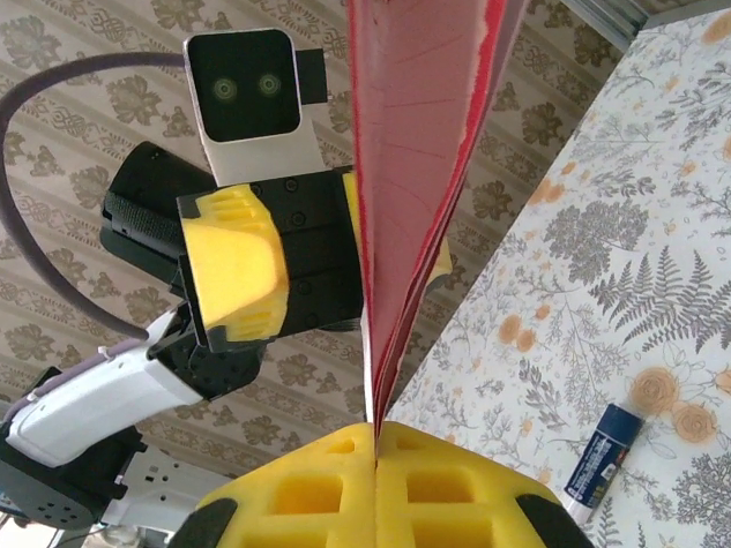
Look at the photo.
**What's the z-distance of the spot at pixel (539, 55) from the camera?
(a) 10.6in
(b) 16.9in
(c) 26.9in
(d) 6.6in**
(c) 26.9in

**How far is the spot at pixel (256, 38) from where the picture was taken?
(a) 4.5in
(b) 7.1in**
(b) 7.1in

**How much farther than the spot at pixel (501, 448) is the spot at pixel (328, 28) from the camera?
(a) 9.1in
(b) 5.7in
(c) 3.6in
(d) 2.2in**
(b) 5.7in

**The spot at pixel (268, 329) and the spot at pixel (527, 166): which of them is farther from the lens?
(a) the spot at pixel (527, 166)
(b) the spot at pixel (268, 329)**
(a) the spot at pixel (527, 166)

